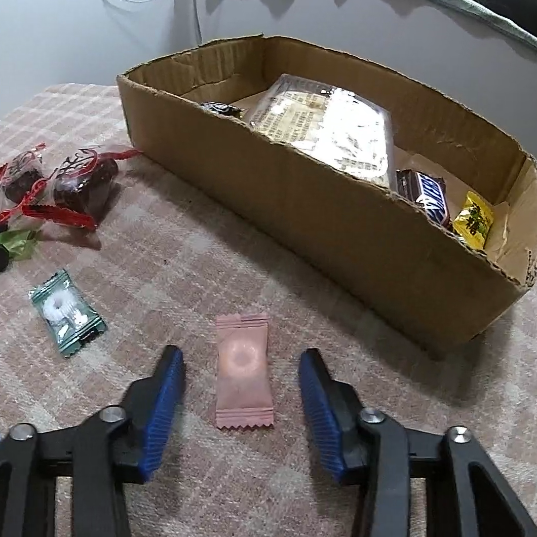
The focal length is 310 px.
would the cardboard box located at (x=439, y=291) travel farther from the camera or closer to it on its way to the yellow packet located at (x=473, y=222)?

farther

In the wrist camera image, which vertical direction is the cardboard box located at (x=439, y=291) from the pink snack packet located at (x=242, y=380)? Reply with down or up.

up

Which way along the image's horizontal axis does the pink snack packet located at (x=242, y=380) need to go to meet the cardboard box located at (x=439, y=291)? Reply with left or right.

right

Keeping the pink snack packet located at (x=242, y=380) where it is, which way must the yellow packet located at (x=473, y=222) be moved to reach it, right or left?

left

